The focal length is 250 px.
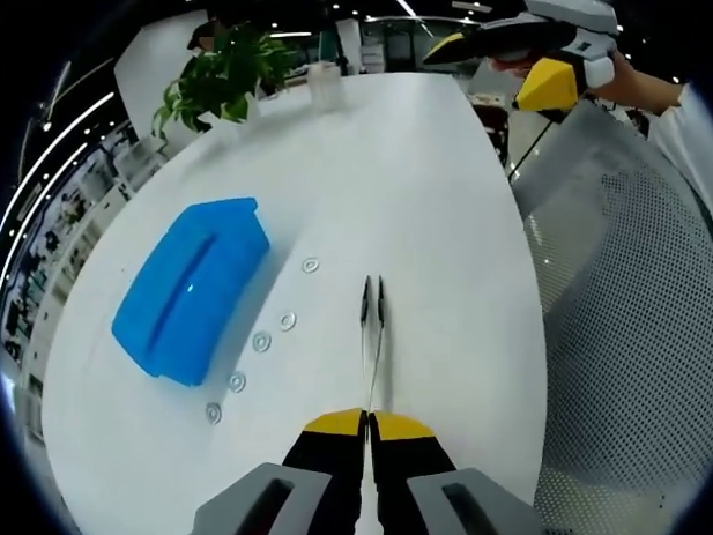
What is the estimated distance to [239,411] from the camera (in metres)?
0.14

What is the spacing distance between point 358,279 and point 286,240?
0.09 meters

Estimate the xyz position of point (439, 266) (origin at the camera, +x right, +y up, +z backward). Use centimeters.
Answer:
(6.6, 0.2, -18.8)

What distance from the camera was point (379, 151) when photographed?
1.084 feet

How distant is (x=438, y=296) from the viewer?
17.2cm

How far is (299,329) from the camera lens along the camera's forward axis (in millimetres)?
173

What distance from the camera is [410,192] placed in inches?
10.04

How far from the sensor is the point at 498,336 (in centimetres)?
14.3

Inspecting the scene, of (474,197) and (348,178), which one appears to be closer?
(474,197)

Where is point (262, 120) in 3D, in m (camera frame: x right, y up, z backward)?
(-0.303, 0.476, -0.641)

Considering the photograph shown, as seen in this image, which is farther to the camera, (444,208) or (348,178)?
(348,178)

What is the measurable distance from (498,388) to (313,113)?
2.245 feet

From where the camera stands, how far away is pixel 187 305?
0.14m

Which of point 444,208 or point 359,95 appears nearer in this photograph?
point 444,208

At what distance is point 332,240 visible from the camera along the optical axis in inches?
8.82

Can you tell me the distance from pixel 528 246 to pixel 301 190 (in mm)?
263

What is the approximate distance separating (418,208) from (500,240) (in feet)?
0.28

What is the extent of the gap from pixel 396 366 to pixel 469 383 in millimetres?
49

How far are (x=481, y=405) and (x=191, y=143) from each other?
1238 millimetres

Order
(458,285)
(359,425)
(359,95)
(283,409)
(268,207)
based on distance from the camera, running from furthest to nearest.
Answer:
(359,95) > (268,207) > (458,285) > (283,409) > (359,425)

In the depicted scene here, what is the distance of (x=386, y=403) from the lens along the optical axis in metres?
0.13

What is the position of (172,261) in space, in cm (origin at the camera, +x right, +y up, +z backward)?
(-20.3, 1.2, -21.4)

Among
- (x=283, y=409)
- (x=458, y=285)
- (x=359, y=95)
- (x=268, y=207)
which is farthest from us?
(x=359, y=95)
